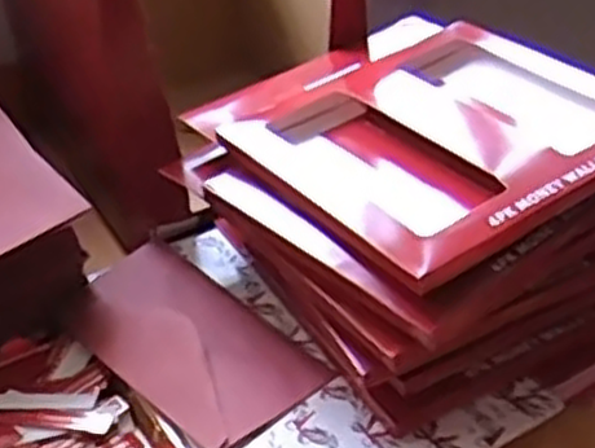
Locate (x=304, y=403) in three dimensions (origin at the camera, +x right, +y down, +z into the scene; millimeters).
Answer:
(4, 99, 521)

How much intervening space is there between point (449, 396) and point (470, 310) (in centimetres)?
6.6

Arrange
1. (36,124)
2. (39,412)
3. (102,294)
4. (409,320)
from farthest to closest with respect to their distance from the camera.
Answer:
(36,124), (102,294), (39,412), (409,320)

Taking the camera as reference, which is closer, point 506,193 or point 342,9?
point 506,193

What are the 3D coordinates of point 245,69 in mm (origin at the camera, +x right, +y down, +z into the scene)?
(-51, -151, 936)

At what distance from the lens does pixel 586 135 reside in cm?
56.6

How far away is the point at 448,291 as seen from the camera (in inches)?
18.11

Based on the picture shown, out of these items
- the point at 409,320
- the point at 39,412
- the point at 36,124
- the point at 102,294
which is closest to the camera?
the point at 409,320

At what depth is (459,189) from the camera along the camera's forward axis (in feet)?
1.698

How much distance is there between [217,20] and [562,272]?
514 millimetres

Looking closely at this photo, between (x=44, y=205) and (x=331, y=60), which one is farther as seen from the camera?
(x=331, y=60)

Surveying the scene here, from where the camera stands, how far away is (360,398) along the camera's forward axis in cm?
51.8

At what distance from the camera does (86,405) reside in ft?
1.811

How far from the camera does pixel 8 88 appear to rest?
2.715 ft

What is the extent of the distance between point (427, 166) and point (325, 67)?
17.4 cm

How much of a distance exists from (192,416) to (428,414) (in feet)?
0.420

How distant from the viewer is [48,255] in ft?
1.976

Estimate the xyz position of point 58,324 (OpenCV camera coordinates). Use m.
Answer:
(-0.149, 0.063, 0.590)

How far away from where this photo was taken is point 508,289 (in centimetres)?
47.7

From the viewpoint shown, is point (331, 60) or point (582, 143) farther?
point (331, 60)

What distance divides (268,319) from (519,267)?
0.173 m

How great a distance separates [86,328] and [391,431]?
20.5cm

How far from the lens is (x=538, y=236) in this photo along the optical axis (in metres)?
0.478
